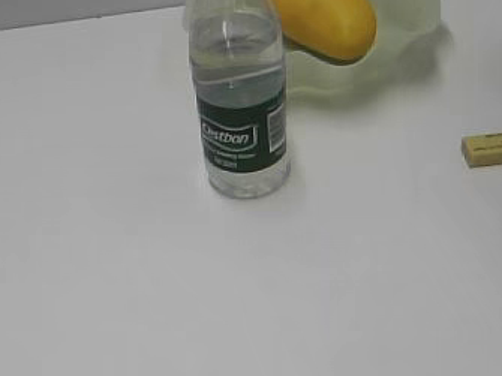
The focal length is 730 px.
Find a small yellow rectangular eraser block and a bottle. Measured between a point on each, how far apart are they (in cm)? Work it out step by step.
Small yellow rectangular eraser block: pixel (495, 149), depth ≈ 51.4 cm
Bottle: pixel (239, 71), depth ≈ 44.4 cm
Offset across the image ≈ 18.2 cm
Depth offset = 51.4 - 44.4 = 7.0 cm
Distance = √(offset across the image² + depth offset²) = √(18.2² + 7.0²) = 19.5 cm
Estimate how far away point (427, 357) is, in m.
0.41
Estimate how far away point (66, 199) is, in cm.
52.7
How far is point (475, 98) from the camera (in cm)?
57.1
